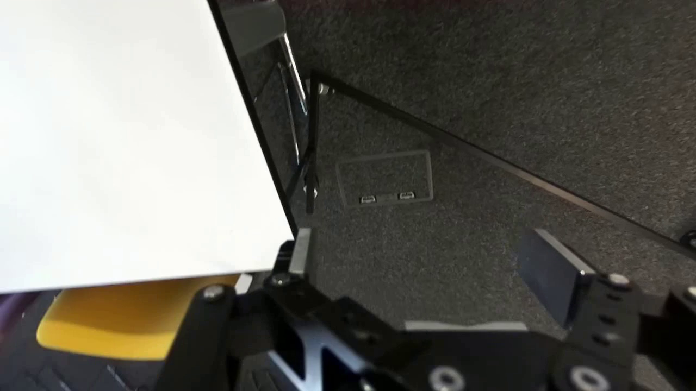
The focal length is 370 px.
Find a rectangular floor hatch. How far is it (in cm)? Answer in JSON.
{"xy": [385, 176], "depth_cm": 137.7}
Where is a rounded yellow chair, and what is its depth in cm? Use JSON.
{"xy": [103, 326], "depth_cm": 86.3}
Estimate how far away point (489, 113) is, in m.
1.206
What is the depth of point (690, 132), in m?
1.164
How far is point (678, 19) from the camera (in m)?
1.013
